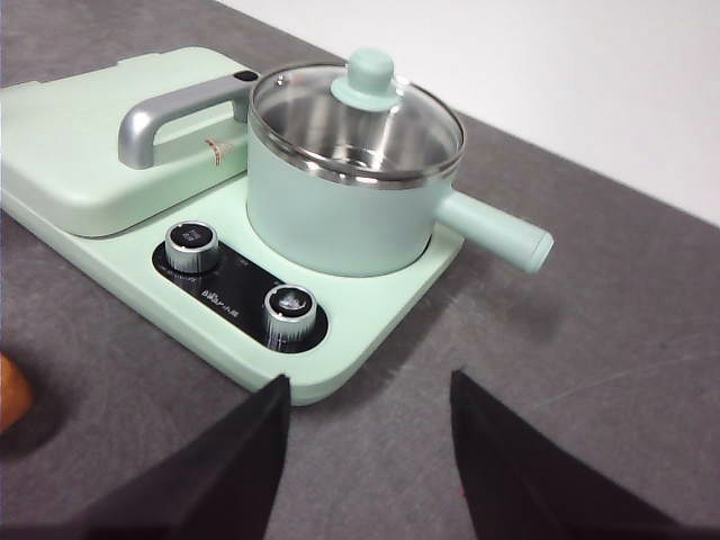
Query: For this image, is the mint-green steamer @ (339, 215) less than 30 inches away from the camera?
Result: Yes
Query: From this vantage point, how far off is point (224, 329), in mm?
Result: Its depth is about 313 millimetres.
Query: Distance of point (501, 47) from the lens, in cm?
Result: Approximately 71.0 centimetres.
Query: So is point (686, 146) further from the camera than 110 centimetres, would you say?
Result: No
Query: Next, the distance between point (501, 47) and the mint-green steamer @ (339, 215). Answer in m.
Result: About 0.508 metres apart.
